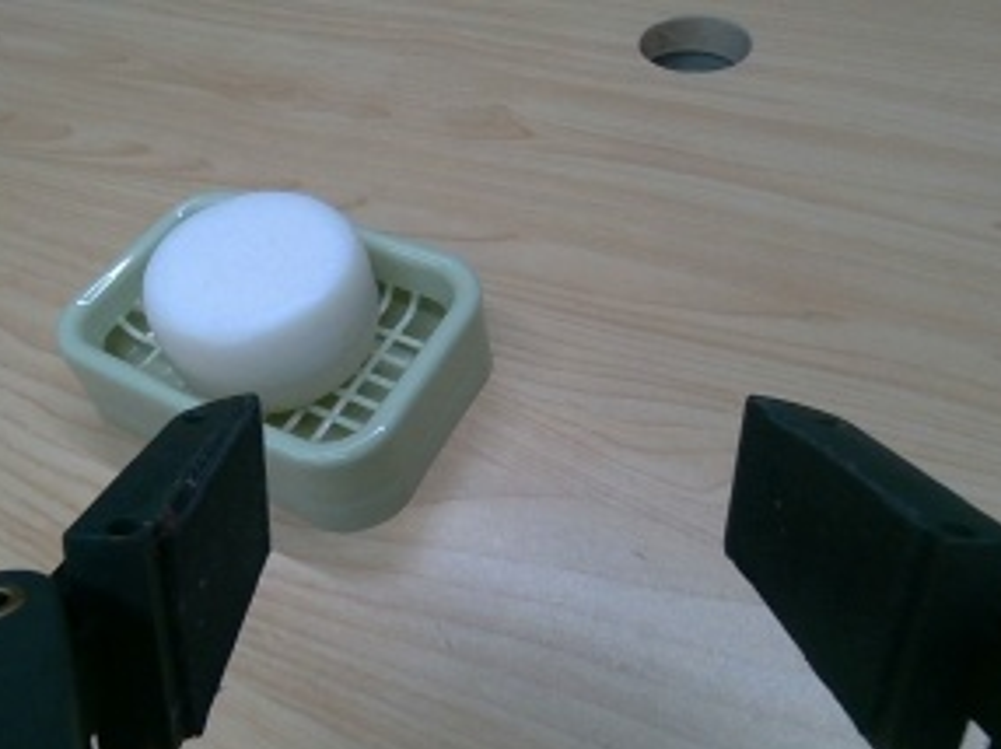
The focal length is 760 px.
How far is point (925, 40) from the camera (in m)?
0.330
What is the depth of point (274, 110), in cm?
35.4
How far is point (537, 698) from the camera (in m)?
0.185
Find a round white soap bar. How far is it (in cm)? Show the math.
Pixel: (260, 285)
Opposite edges: (155, 339), (370, 267)
Span in the image = √((370 - 155)² + (339 - 267)²) = 227 px
Actual span ≈ 6.3 cm
Depth = focal length · actual span / span in the image = 760 · 6.3 / 227 = 21.1 cm
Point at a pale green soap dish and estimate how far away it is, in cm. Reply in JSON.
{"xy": [351, 446], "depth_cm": 19.5}
